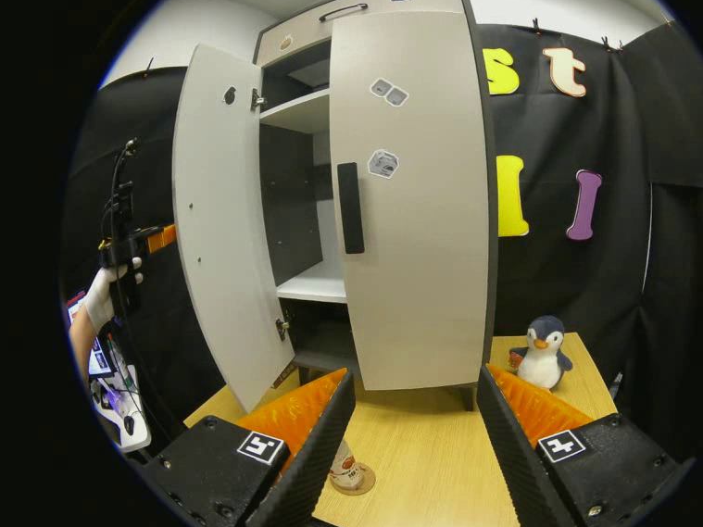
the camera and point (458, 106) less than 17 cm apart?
nope
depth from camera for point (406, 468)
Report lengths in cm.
around 38.3 cm
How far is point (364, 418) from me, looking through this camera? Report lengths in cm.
around 55.8 cm
